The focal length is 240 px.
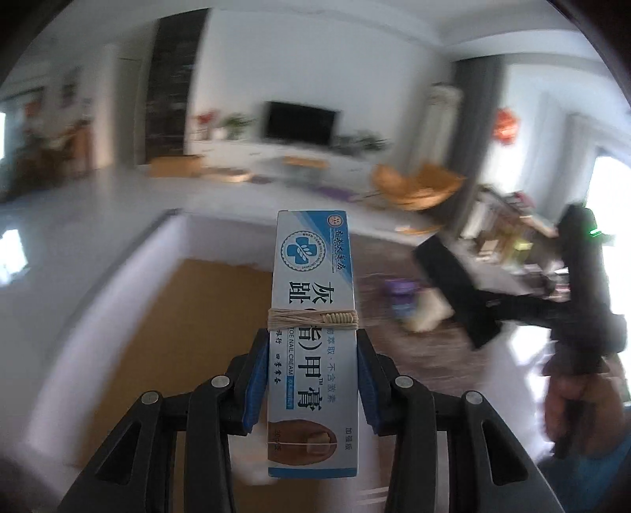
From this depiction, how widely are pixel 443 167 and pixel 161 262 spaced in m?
3.062

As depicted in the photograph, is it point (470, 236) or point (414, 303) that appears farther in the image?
point (470, 236)

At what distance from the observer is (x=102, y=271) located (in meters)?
1.130

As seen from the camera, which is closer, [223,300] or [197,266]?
[223,300]

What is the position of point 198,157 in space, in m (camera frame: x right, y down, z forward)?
(-1.272, -1.346, 2.366)

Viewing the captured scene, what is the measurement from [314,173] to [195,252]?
99.85 inches

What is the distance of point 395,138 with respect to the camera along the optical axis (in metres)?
2.599

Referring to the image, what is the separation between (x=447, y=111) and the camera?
201.2cm

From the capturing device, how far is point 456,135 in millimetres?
2151

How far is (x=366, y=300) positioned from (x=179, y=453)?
404 mm

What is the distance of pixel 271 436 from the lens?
0.089 meters

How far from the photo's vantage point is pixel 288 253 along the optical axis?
0.422 feet

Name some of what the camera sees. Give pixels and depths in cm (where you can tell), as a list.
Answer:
- open white carton (130, 300): 29.6 cm
- long blue-and-white nail cream box (313, 368): 10.3 cm
- black box (454, 292)

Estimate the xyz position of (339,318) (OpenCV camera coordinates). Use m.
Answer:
(0.015, 0.021, 0.114)

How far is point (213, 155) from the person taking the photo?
2551mm

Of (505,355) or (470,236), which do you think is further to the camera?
(470,236)

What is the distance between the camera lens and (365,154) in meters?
2.720

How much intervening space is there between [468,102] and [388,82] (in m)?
1.012
